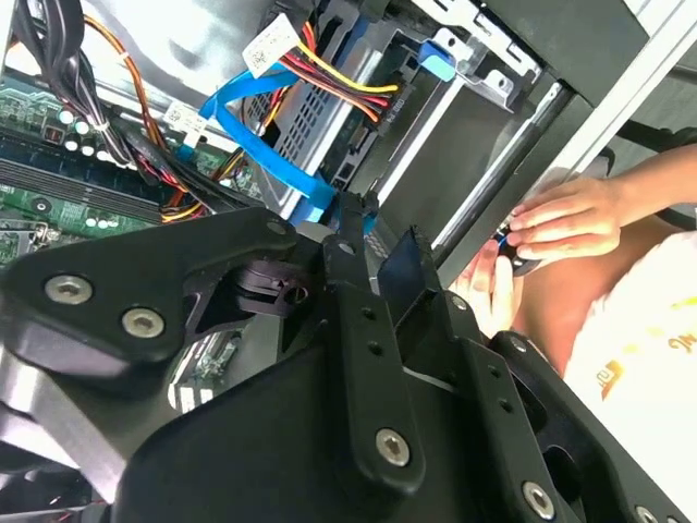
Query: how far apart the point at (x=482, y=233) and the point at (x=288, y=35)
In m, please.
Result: The point at (x=482, y=233) and the point at (x=288, y=35) are 0.14 meters apart.
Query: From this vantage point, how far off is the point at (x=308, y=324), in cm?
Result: Relative to the camera, the point at (x=308, y=324) sits at a depth of 10 centimeters.
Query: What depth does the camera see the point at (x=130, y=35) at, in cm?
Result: The point at (x=130, y=35) has a depth from the camera of 27 centimeters.
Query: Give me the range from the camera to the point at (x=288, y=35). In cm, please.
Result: The estimated depth of the point at (x=288, y=35) from the camera is 17 centimeters.
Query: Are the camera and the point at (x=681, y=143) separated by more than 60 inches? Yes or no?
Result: no
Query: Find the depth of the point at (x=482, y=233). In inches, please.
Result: Seen from the camera, the point at (x=482, y=233) lies at a depth of 9 inches.
